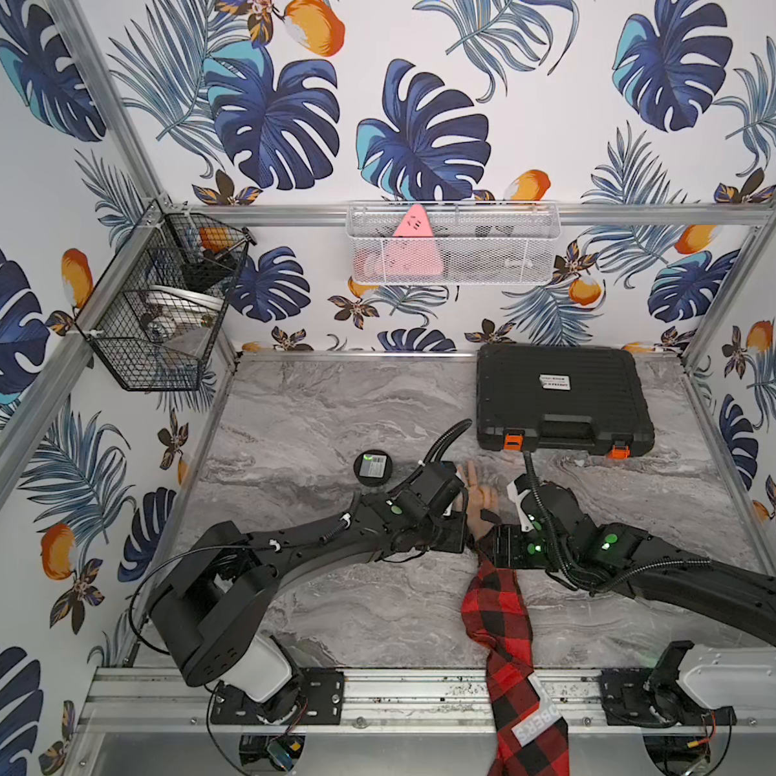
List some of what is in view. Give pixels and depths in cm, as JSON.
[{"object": "black plastic tool case", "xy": [579, 399], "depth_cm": 106.5}, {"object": "black wire basket", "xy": [151, 322], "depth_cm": 85.2}, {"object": "pink triangular object", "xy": [414, 242], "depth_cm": 94.1}]
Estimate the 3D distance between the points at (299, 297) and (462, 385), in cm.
44.2
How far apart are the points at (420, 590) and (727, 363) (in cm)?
86.6
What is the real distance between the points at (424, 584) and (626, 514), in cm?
42.9
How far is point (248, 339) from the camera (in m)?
1.249
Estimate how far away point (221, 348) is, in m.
1.216
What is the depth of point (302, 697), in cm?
74.9
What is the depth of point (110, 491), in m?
0.821
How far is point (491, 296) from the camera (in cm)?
114.4
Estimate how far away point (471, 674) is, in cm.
79.0
